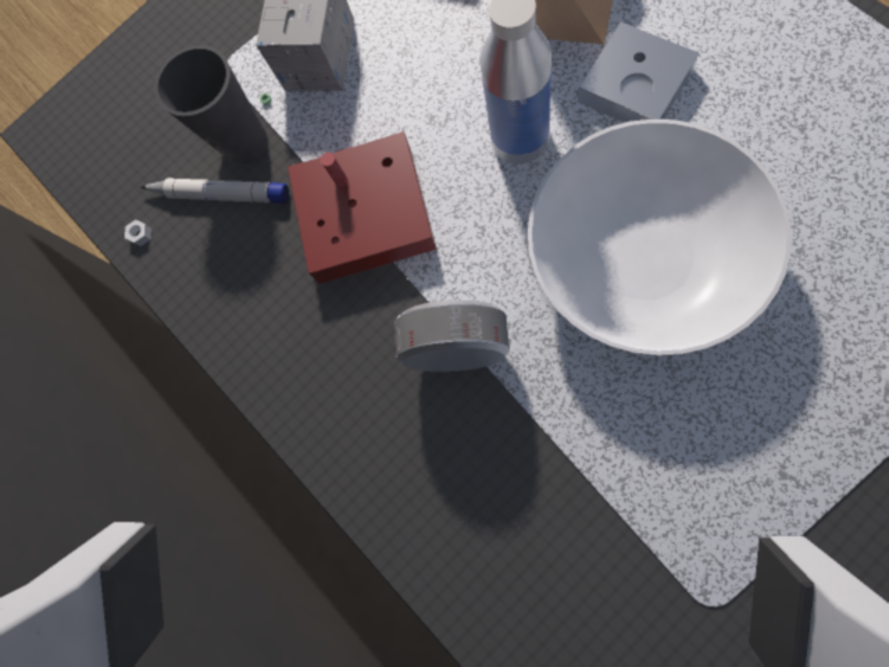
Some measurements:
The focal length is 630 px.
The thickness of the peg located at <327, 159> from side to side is 12 mm.
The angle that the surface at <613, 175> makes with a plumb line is 48 deg.
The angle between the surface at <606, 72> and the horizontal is 0 deg.
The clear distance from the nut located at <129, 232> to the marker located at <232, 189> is 31 mm.
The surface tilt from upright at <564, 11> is 0 deg.
